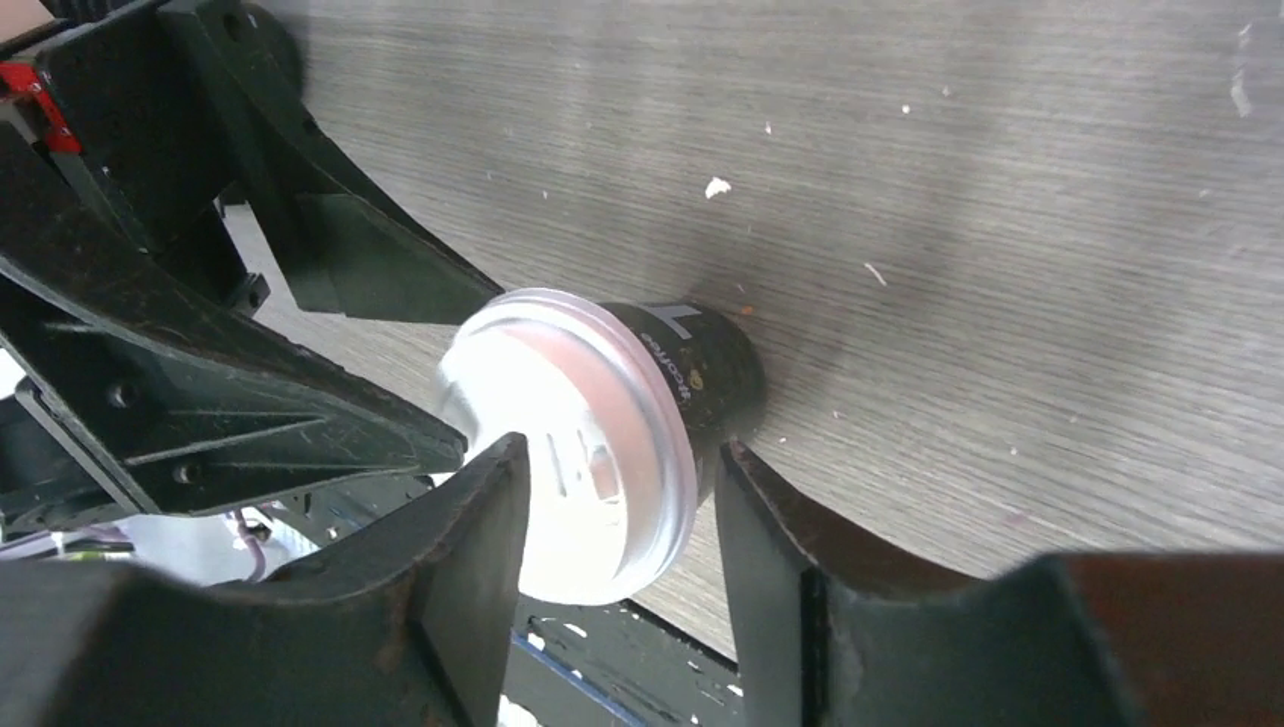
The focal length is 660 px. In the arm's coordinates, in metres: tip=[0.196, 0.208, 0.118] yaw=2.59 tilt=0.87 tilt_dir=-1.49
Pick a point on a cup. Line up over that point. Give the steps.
Cup: at (626, 382)
Going straight down, the gripper lands at: (638, 443)
Error right in the picture: about -0.006 m
Error up in the picture: about 0.014 m
Picture right, in the arm's axes = (cos(yaw), sin(yaw)) = (cos(2.59), sin(2.59)) = (-0.852, 0.524)
Picture up, in the arm's axes = (-sin(yaw), cos(yaw)) = (-0.524, -0.852)
Move = error right * picture right + error up * picture up = -0.006 * (-0.852, 0.524) + 0.014 * (-0.524, -0.852) = (-0.002, -0.015) m
Target = tip + move = (0.196, 0.208) + (-0.002, -0.015) = (0.194, 0.193) m
Distance to move = sqrt((-0.002)^2 + (-0.015)^2) = 0.015 m
Lined up before moving (within 0.02 m)? 0.015 < 0.02, so yes
